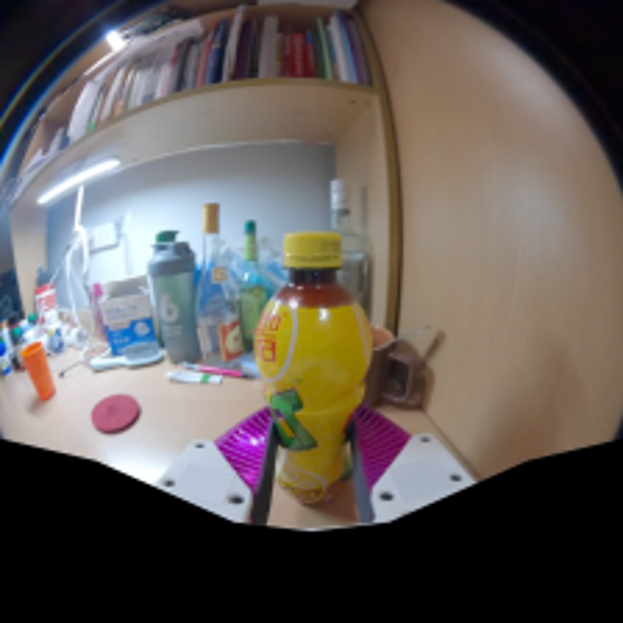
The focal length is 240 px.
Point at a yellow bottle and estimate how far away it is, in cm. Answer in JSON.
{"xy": [312, 337], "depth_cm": 9.3}
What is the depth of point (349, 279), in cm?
38.1
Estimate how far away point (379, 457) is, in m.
0.084
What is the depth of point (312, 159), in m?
0.615
